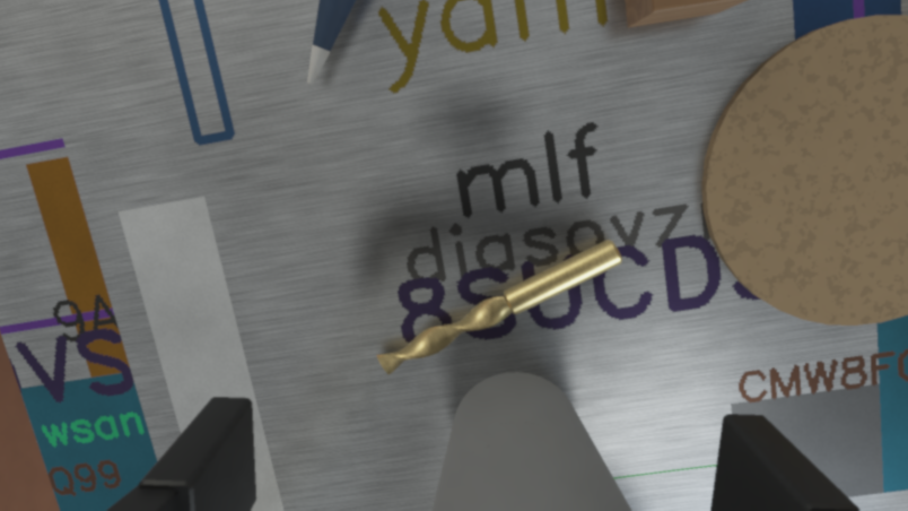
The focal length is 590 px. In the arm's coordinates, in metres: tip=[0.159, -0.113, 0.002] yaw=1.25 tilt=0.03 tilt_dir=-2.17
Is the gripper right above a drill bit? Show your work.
Drill bit: at (509, 302)
Spot straight below the gripper: (479, 326)
Gap right in the picture ~ 0.009 m
Gap up in the picture ~ 0.013 m
Picture right, in the arm's axes = (cos(yaw), sin(yaw)) = (cos(1.25), sin(1.25)) = (0.315, 0.949)
Picture up, in the arm's axes = (-sin(yaw), cos(yaw)) = (-0.949, 0.315)
Move = gap right * picture right + gap up * picture up = 0.009 * (0.315, 0.949) + 0.013 * (-0.949, 0.315) = (-0.010, 0.013) m
New position = tip + move = (0.159, -0.113) + (-0.010, 0.013) = (0.149, -0.100) m
Length of the move = sqrt((-0.010)**2 + 0.013**2) = 0.016 m
Lined up (within 0.02 m)? 0.016 < 0.02, so yes
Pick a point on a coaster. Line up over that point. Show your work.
Coaster: at (823, 174)
Spot straight below the gripper: (479, 326)
Gap right in the picture ~ 0.108 m
Gap up in the picture ~ 0.058 m
Picture right, in the arm's axes = (cos(yaw), sin(yaw)) = (cos(1.25), sin(1.25)) = (0.315, 0.949)
Picture up, in the arm's axes = (-sin(yaw), cos(yaw)) = (-0.949, 0.315)
Move = gap right * picture right + gap up * picture up = 0.108 * (0.315, 0.949) + 0.058 * (-0.949, 0.315) = (-0.021, 0.121) m
New position = tip + move = (0.159, -0.113) + (-0.021, 0.121) = (0.138, 0.008) m
Length of the move = sqrt((-0.021)**2 + 0.121**2) = 0.123 m
Lined up before moving (within 0.02 m)? 0.123 >= 0.02, so no
